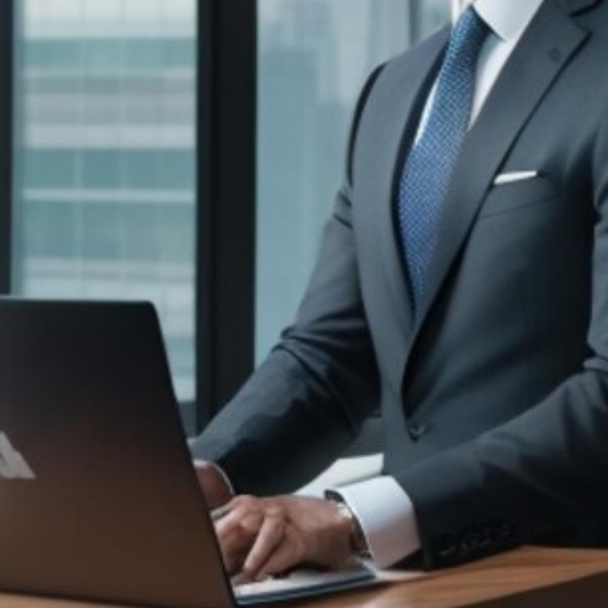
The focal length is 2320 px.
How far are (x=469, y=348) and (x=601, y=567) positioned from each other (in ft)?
1.25

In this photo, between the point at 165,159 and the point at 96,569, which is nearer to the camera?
the point at 96,569

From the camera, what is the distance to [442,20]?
4825 millimetres

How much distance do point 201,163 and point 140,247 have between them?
20 centimetres

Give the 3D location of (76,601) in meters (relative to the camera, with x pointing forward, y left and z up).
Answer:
(1.70, 0.17, -0.22)

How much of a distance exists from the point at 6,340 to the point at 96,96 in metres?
2.59

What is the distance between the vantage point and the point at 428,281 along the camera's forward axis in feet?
6.98

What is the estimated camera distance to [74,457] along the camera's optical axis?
1627 mm

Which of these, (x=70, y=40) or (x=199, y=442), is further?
(x=70, y=40)

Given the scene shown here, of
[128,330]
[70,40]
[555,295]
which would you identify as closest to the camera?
[128,330]

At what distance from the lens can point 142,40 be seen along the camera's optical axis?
14.0ft

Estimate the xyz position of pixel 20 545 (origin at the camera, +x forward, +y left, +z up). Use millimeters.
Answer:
(1715, 208, -177)

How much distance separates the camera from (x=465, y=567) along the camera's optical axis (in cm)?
182

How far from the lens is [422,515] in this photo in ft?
5.93

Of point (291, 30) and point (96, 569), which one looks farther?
point (291, 30)

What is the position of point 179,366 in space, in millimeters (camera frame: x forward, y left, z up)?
(4374, 234, -117)

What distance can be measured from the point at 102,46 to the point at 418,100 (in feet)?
6.38

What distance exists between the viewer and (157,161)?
4296 millimetres

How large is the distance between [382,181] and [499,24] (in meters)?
0.19

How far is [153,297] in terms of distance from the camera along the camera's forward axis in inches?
169

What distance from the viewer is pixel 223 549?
1739mm

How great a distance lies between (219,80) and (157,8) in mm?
180

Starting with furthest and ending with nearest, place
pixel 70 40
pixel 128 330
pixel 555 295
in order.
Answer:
pixel 70 40 > pixel 555 295 > pixel 128 330
